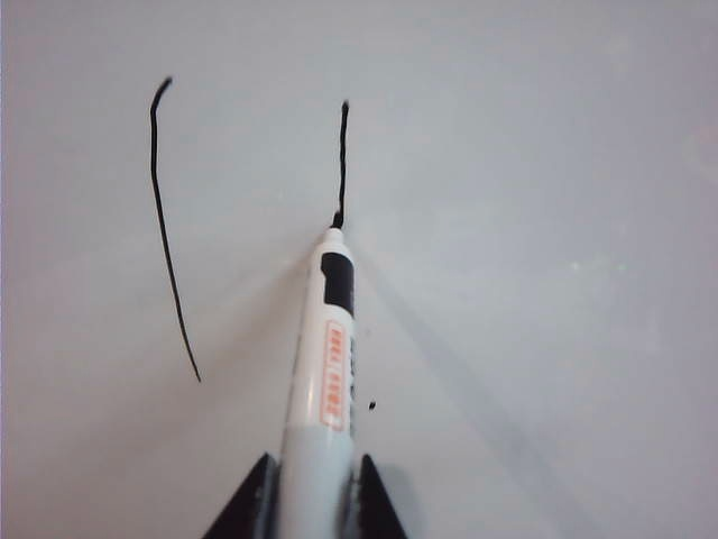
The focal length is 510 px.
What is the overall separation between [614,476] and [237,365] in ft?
0.512

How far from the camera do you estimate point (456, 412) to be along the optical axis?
19.8 centimetres

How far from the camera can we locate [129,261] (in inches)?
8.95

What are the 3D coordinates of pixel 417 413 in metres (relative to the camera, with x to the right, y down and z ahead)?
(0.021, 0.058, 0.204)

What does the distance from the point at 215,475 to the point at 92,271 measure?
11.6cm

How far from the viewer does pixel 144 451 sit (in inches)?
10.63

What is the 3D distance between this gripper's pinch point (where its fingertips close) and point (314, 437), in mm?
6

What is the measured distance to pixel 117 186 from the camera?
21.6 centimetres

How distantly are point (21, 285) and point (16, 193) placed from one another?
0.050 meters

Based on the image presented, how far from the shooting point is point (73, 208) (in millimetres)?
228

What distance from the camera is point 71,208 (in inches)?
8.98

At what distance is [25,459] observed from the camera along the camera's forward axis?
0.304 meters

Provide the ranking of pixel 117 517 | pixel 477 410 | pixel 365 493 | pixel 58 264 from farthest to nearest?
pixel 117 517 → pixel 58 264 → pixel 477 410 → pixel 365 493

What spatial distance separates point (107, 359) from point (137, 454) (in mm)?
56

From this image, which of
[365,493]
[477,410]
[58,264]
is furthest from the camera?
[58,264]

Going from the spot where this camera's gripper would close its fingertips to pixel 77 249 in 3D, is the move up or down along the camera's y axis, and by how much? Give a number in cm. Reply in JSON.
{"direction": "up", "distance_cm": 4.5}

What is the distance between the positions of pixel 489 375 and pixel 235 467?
0.454 ft

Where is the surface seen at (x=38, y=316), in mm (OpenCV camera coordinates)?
(-167, 25, 262)

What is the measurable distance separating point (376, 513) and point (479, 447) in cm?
12.9

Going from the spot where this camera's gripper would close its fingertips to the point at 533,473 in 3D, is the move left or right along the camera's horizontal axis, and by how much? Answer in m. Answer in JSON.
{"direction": "right", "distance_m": 0.073}

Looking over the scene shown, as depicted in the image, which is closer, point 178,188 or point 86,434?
point 178,188

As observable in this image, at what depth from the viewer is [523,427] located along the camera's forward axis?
19.1 centimetres

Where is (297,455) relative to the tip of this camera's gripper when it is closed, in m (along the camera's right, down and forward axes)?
(-0.004, -0.002, 0.001)

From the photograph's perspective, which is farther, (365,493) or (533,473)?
(533,473)

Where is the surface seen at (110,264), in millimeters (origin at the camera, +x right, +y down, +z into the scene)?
(-115, -2, 232)

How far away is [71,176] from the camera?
0.728 feet

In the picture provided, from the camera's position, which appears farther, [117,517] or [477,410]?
[117,517]
